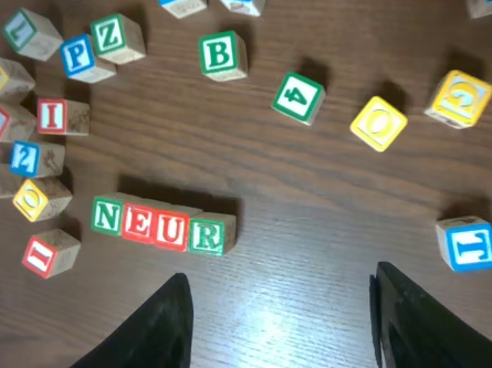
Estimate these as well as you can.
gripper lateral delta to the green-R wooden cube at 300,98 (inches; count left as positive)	-0.7
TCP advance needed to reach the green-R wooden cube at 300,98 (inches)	7.5
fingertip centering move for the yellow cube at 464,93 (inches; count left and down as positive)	-5.1, -0.7
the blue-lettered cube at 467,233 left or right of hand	right
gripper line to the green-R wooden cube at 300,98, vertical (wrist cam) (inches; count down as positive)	-0.3
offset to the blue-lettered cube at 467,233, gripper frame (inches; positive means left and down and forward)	-5.2, 2.8, 5.2
